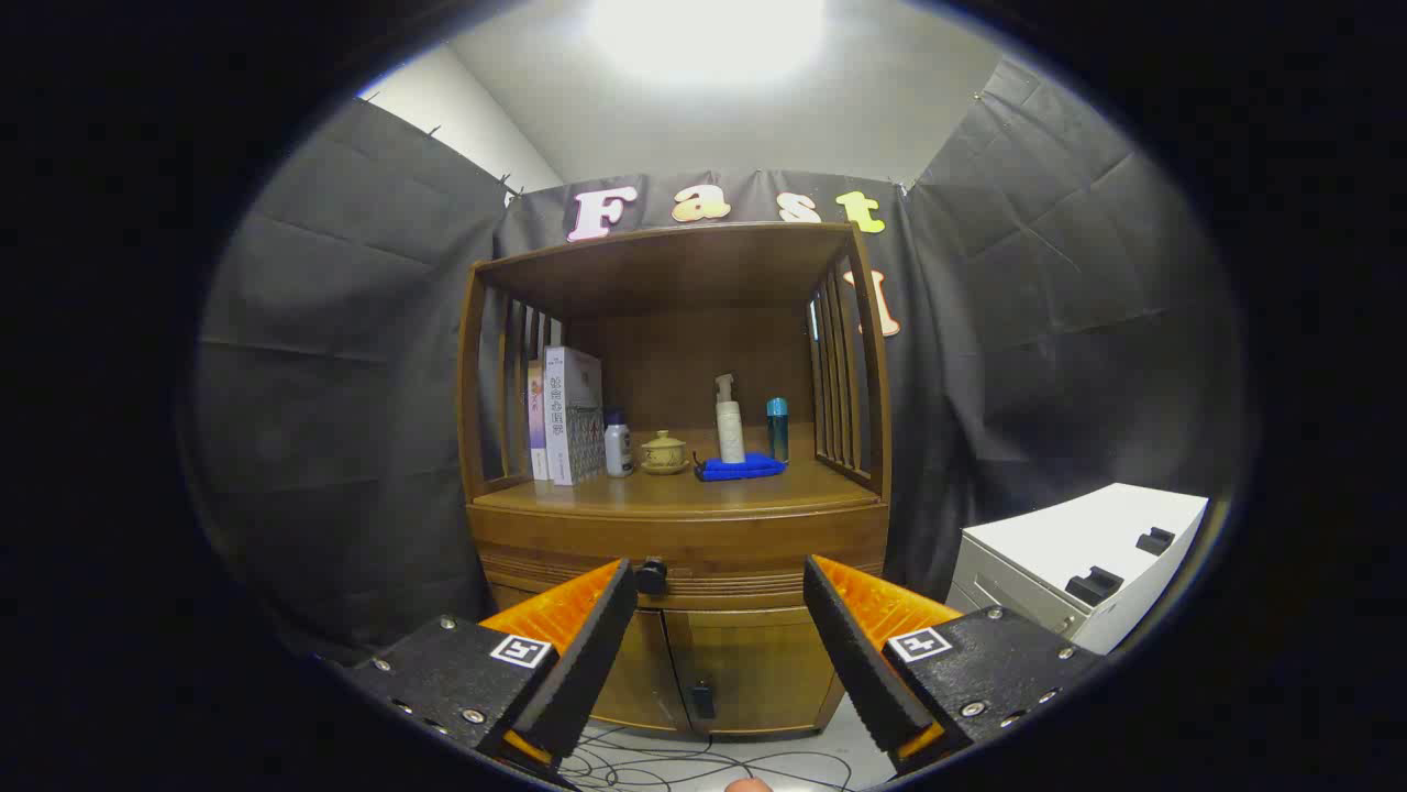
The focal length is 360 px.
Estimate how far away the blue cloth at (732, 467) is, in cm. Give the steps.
Actual size ≈ 13.9 cm
Opposite edges: (696, 471), (782, 462)
Apparent size = √((782 - 696)² + (471 - 462)²) = 86 px
Distance from the camera = focal length · actual size / apparent size = 360 · 13.9 / 86 = 58.2 cm
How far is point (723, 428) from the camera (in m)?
0.641
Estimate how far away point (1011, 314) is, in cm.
71.5
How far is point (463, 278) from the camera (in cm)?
96.3
